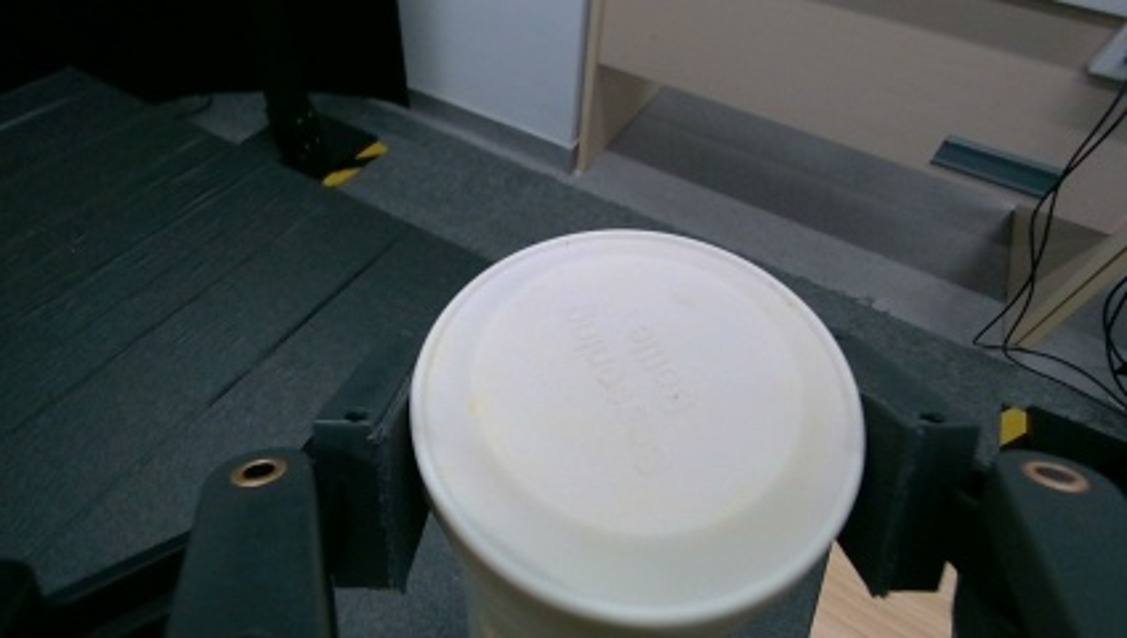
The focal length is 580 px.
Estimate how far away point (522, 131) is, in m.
1.766
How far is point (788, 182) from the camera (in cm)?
181.0
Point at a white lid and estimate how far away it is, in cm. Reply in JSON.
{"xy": [633, 424], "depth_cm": 7.8}
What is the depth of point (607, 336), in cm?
8.7
